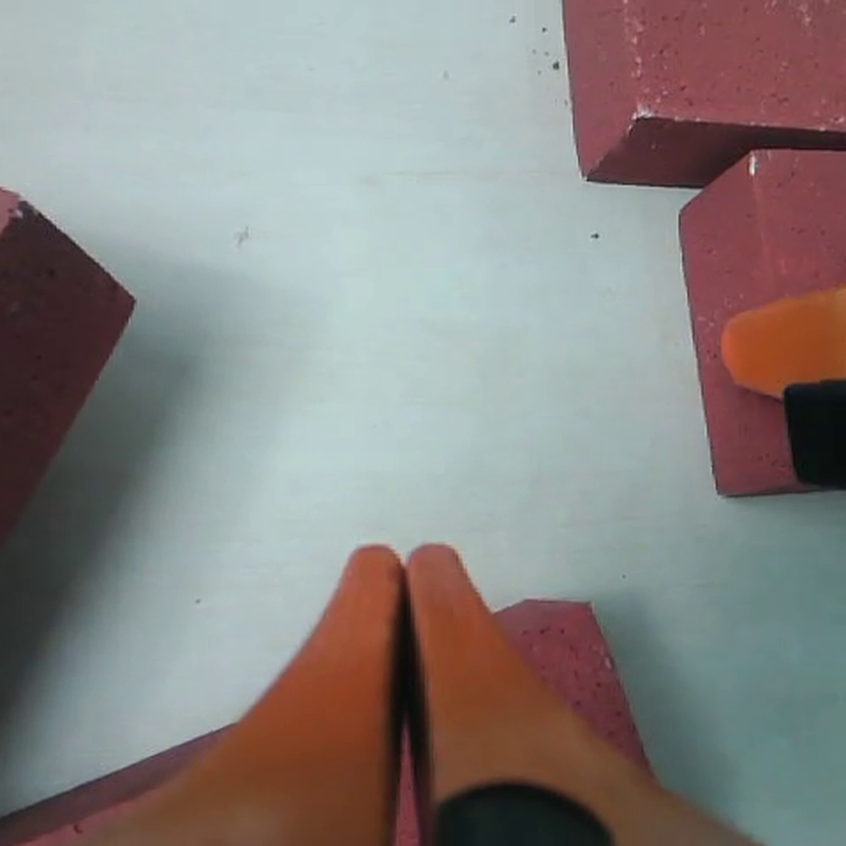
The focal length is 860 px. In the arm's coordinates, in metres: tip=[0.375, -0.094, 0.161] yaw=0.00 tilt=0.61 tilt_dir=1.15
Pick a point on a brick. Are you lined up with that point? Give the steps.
Brick: at (684, 87)
Spot straight below the gripper: (250, 577)
Offset right in the picture ≈ 0.142 m
Offset up in the picture ≈ 0.172 m
Picture right, in the arm's axes = (cos(yaw), sin(yaw)) = (cos(0.00), sin(0.00)) = (1.000, 0.000)
Picture up, in the arm's axes = (-sin(yaw), cos(yaw)) = (0.000, 1.000)
Move = offset right * picture right + offset up * picture up = 0.142 * (1.000, 0.000) + 0.172 * (0.000, 1.000) = (0.142, 0.172) m
Target = tip + move = (0.375, -0.094) + (0.142, 0.172) = (0.517, 0.078) m
Distance to move = sqrt(0.142^2 + 0.172^2) = 0.223 m
Lined up (within 0.02 m)? 0.223 >= 0.02, so no
